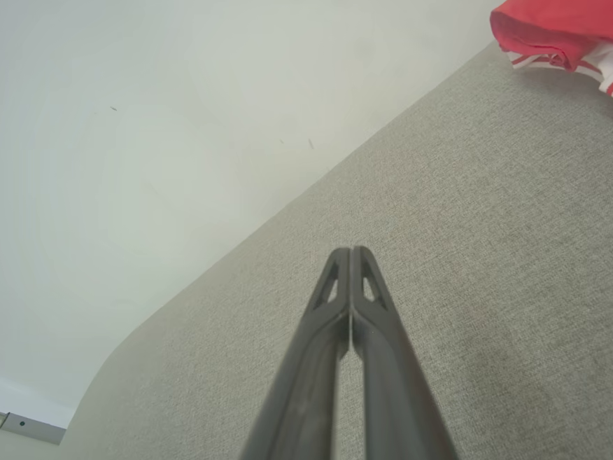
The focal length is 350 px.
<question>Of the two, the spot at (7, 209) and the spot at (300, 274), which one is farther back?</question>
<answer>spot at (7, 209)</answer>
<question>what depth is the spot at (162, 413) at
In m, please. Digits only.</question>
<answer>0.341</answer>
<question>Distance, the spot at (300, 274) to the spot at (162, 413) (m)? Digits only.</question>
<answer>0.193</answer>
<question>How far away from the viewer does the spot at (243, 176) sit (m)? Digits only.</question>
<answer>0.639</answer>
